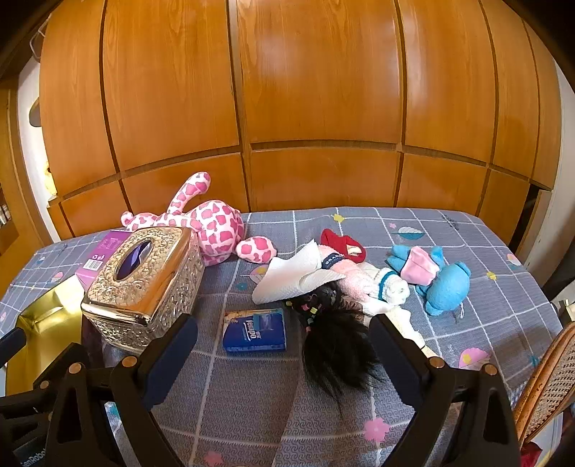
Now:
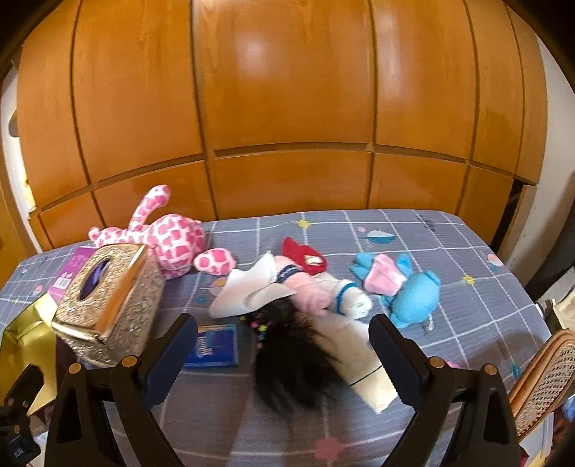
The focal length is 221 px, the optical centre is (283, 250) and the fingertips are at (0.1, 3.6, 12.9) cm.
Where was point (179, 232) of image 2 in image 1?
[224, 218]
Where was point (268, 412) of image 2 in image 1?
[318, 395]
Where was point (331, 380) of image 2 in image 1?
[377, 362]
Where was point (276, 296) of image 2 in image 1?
[326, 280]
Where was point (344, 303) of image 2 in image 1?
[387, 289]
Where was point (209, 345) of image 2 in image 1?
[256, 329]
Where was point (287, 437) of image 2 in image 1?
[337, 420]
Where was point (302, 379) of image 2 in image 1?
[351, 361]
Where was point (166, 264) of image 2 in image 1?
[208, 249]
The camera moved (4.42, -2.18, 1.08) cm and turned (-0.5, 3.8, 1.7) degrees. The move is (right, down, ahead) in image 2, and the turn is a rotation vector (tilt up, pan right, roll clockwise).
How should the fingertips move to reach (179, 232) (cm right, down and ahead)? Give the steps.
Same point in image 1: (224, 218)
Lens distortion: too large to triangulate
Estimated depth: about 30.9 cm
Right of the camera: about -15.7 cm
Down from the camera: about -2.7 cm
From the fingertips = (right, down, depth) - fingertips = (-15.7, -2.7, 30.9) - (0.1, 3.6, 12.9) = (-15.8, -6.3, 18.0) cm
Between the fingers? no
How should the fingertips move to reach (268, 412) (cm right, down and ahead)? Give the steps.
Same point in image 1: (318, 395)
Lens distortion: too large to triangulate
Estimated depth: about 19.0 cm
Right of the camera: about -1.5 cm
Down from the camera: about 17.3 cm
From the fingertips = (right, down, depth) - fingertips = (-1.5, 17.3, 19.0) - (0.1, 3.6, 12.9) = (-1.6, 13.7, 6.1) cm
Between the fingers? no
